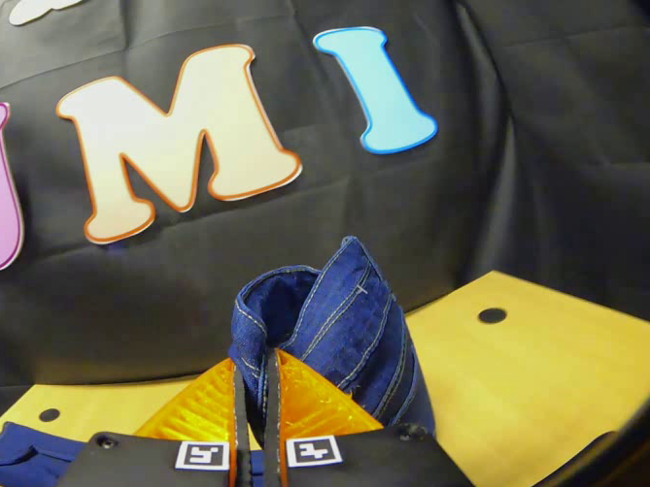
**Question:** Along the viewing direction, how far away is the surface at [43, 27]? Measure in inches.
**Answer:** 11.6 in or so.

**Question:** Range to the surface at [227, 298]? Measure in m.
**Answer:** Roughly 0.521 m.

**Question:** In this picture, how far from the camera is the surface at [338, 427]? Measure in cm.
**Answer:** Estimated at 7.3 cm.

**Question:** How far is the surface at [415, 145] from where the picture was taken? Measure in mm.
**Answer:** About 597 mm from the camera.

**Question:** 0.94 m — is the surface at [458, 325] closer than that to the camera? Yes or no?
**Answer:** yes

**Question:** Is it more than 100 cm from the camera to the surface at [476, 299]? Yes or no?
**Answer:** no

